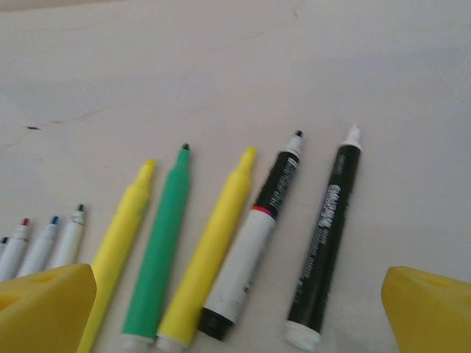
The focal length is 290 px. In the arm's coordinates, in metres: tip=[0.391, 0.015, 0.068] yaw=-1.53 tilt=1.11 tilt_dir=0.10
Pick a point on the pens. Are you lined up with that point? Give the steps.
Pens: pixel (220, 250)
Where the gripper would land, going straight down: (250, 314)
Error right in the image ≈ -0.014 m
Error up in the image ≈ 0.029 m
Image right, in the arm's axes = (cos(yaw), sin(yaw)) = (cos(-1.53), sin(-1.53)) = (0.041, -0.999)
Image up, in the arm's axes = (-sin(yaw), cos(yaw)) = (0.999, 0.041)
Move = error right × image right + error up × image up = -0.014 × (0.041, -0.999) + 0.029 × (0.999, 0.041) = (0.028, 0.015) m
New position = tip + move = (0.391, 0.015) + (0.028, 0.015) = (0.419, 0.030) m
Length of the move = √(0.028² + 0.015²) = 0.032 m
Lined up (within 0.02 m)? 0.032 ≥ 0.02, so no
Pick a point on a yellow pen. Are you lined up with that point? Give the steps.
Yellow pen: pixel (121, 235)
Where the gripper would land, going straight down: (250, 314)
Error right in the image ≈ -0.069 m
Error up in the image ≈ 0.039 m
Image right, in the arm's axes = (cos(yaw), sin(yaw)) = (cos(-1.53), sin(-1.53)) = (0.041, -0.999)
Image up, in the arm's axes = (-sin(yaw), cos(yaw)) = (0.999, 0.041)
Move = error right × image right + error up × image up = -0.069 × (0.041, -0.999) + 0.039 × (0.999, 0.041) = (0.036, 0.071) m
New position = tip + move = (0.391, 0.015) + (0.036, 0.071) = (0.427, 0.086) m
Length of the move = √(0.036² + 0.071²) = 0.080 m
Lined up (within 0.02 m)? 0.080 ≥ 0.02, so no
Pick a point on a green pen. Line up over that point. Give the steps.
Green pen: pixel (162, 243)
Where the gripper would land, going straight down: (250, 314)
Error right in the image ≈ -0.045 m
Error up in the image ≈ 0.033 m
Image right, in the arm's axes = (cos(yaw), sin(yaw)) = (cos(-1.53), sin(-1.53)) = (0.041, -0.999)
Image up, in the arm's axes = (-sin(yaw), cos(yaw)) = (0.999, 0.041)
Move = error right × image right + error up × image up = -0.045 × (0.041, -0.999) + 0.033 × (0.999, 0.041) = (0.031, 0.046) m
New position = tip + move = (0.391, 0.015) + (0.031, 0.046) = (0.422, 0.061) m
Length of the move = √(0.031² + 0.046²) = 0.055 m
Lined up before the move (within 0.02 m)? 0.055 ≥ 0.02, so no
